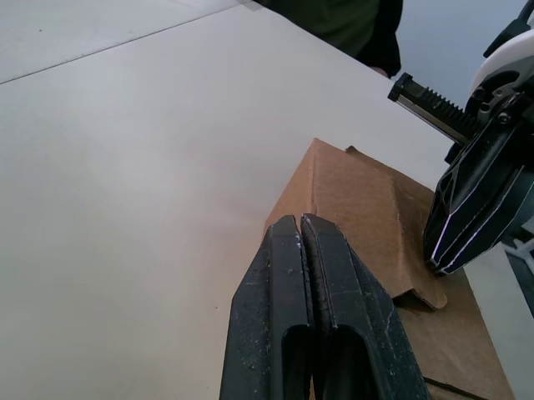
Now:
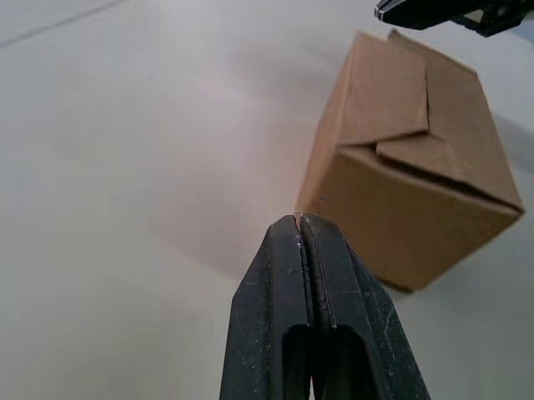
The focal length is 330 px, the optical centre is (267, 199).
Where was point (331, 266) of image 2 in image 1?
on the gripper
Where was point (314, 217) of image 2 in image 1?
on the gripper
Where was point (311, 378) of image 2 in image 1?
on the gripper
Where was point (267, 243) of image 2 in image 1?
on the gripper
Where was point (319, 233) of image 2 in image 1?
on the gripper
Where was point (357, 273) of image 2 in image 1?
on the gripper
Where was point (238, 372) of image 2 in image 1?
on the gripper
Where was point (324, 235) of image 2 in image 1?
on the gripper
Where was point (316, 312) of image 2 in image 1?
on the gripper
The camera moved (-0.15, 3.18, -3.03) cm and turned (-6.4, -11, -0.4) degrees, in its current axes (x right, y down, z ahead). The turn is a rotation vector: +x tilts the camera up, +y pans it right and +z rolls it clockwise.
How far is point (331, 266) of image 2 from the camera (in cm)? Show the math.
In image 1: it moves with the camera, so can't triangulate
Depth ≈ 6.7 cm
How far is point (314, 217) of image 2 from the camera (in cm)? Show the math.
In image 1: it moves with the camera, so can't triangulate
Depth ≈ 9.0 cm
